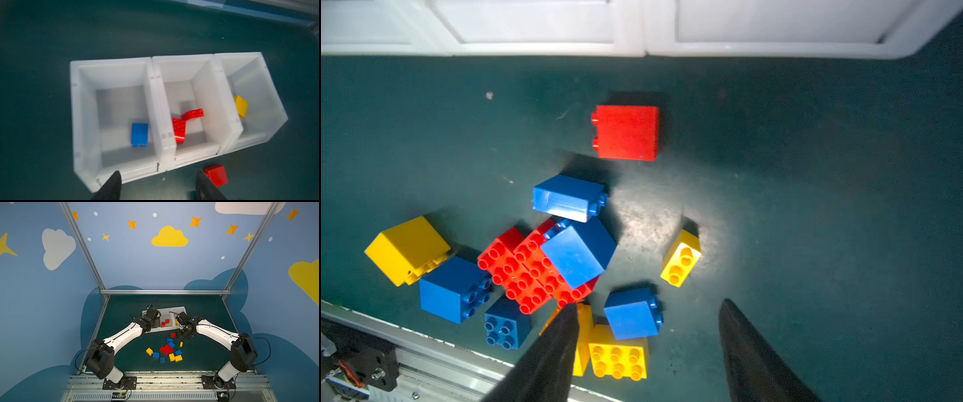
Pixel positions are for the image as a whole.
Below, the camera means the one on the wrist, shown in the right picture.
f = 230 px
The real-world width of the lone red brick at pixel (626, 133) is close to 4cm.
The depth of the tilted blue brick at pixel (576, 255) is 16cm.
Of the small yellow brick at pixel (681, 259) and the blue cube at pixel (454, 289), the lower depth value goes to the small yellow brick.
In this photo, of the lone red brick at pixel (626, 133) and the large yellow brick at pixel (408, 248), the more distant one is the large yellow brick.
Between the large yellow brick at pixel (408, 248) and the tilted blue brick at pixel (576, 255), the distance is 15cm.
